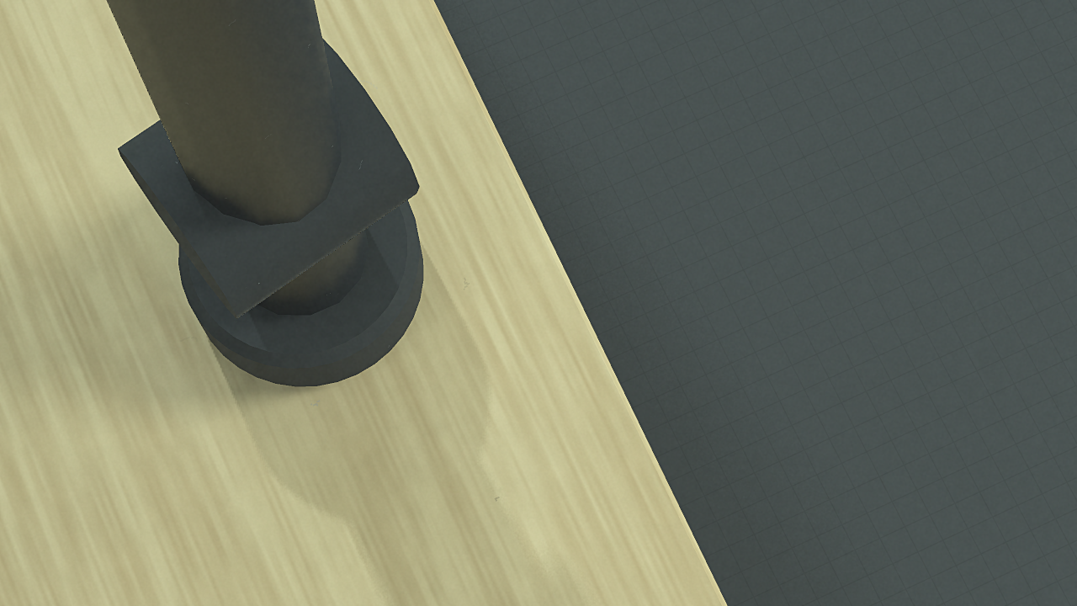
What is the true 3D distance from point 580,397 to point 347,150 in inches?

6.6 inches

distance from camera to point 302,596 in inches?

31.3 inches

Tell which is farther away: point 1024,391 or point 338,38.

point 1024,391

